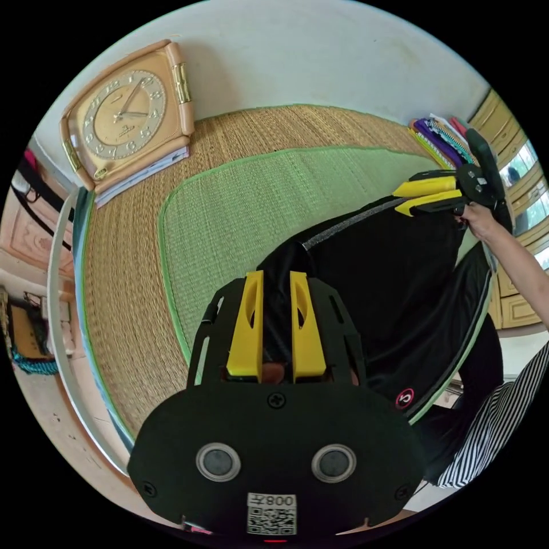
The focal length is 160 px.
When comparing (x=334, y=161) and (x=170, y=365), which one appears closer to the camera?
(x=170, y=365)

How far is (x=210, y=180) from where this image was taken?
30.4 centimetres

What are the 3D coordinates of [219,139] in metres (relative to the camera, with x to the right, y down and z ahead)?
(-0.163, -0.394, 0.331)

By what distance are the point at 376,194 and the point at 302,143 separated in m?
0.247

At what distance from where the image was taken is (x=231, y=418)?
4.2 centimetres

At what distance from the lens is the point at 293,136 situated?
1.163ft

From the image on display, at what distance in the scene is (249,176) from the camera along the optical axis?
31.3 cm

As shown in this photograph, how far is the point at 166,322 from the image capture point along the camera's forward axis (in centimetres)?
24.8

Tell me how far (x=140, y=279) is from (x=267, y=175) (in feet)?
1.160

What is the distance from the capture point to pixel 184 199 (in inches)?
11.46

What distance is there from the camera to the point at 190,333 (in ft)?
0.815

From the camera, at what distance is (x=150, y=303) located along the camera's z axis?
0.251m

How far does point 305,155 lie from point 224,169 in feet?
0.681

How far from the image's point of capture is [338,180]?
33.2 cm

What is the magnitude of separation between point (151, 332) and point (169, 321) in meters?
0.050

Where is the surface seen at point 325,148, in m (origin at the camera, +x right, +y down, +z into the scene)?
(0.136, -0.370, 0.352)

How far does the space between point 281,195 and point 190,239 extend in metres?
0.204

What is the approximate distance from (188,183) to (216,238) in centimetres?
17.2

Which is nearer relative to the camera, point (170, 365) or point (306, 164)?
point (170, 365)

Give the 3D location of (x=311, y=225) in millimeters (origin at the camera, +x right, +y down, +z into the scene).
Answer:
(68, -109, 304)
